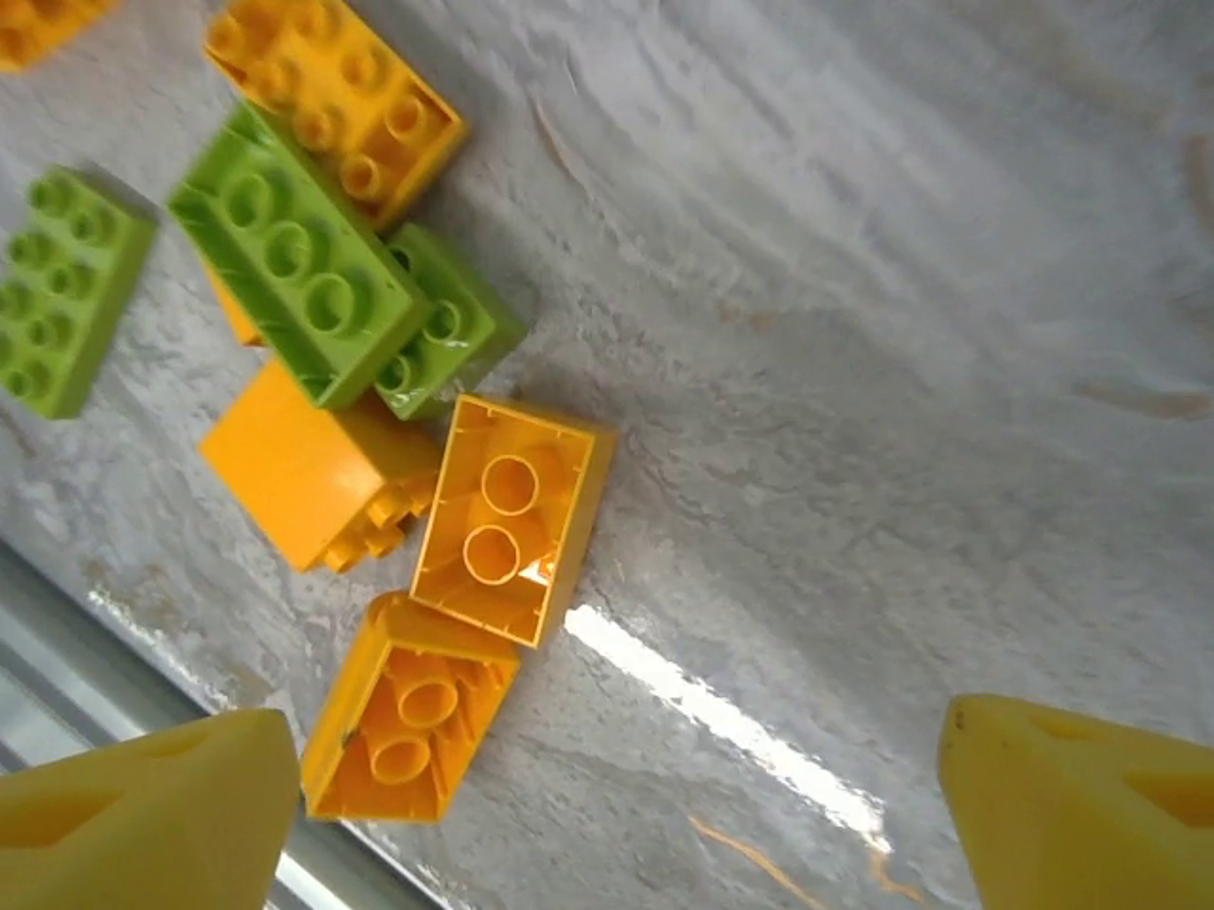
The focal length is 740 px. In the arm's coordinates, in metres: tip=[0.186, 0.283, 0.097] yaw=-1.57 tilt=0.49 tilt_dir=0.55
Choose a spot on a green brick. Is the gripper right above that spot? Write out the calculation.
Green brick: at (78, 254)
Going straight down, the gripper lands at: (710, 599)
Error right in the picture ~ -0.168 m
Error up in the picture ~ 0.090 m
Picture right, in the arm's axes = (cos(yaw), sin(yaw)) = (cos(-1.57), sin(-1.57)) = (0.001, -1.000)
Picture up, in the arm's axes = (-sin(yaw), cos(yaw)) = (1.000, 0.001)
Move = error right * picture right + error up * picture up = -0.168 * (0.001, -1.000) + 0.090 * (1.000, 0.001) = (0.090, 0.168) m
Target = tip + move = (0.186, 0.283) + (0.090, 0.168) = (0.276, 0.451) m
Distance to move = sqrt(0.090**2 + 0.168**2) = 0.191 m
Lined up (within 0.02 m)? 0.191 >= 0.02, so no
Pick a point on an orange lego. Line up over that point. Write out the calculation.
Orange lego: at (524, 469)
Going straight down, the gripper lands at: (710, 599)
Error right in the picture ~ -0.037 m
Error up in the picture ~ 0.031 m
Picture right, in the arm's axes = (cos(yaw), sin(yaw)) = (cos(-1.57), sin(-1.57)) = (0.001, -1.000)
Picture up, in the arm's axes = (-sin(yaw), cos(yaw)) = (1.000, 0.001)
Move = error right * picture right + error up * picture up = -0.037 * (0.001, -1.000) + 0.031 * (1.000, 0.001) = (0.031, 0.037) m
Target = tip + move = (0.186, 0.283) + (0.031, 0.037) = (0.217, 0.320) m
Distance to move = sqrt(0.031**2 + 0.037**2) = 0.048 m
Already lined up (within 0.02 m)? 0.048 >= 0.02, so no
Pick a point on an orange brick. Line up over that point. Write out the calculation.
Orange brick: at (331, 482)
Going straight down, the gripper lands at: (710, 599)
Error right in the picture ~ -0.076 m
Error up in the picture ~ 0.029 m
Picture right, in the arm's axes = (cos(yaw), sin(yaw)) = (cos(-1.57), sin(-1.57)) = (0.001, -1.000)
Picture up, in the arm's axes = (-sin(yaw), cos(yaw)) = (1.000, 0.001)
Move = error right * picture right + error up * picture up = -0.076 * (0.001, -1.000) + 0.029 * (1.000, 0.001) = (0.029, 0.076) m
Target = tip + move = (0.186, 0.283) + (0.029, 0.076) = (0.215, 0.359) m
Distance to move = sqrt(0.029**2 + 0.076**2) = 0.081 m
Already lined up (within 0.02 m)? 0.081 >= 0.02, so no
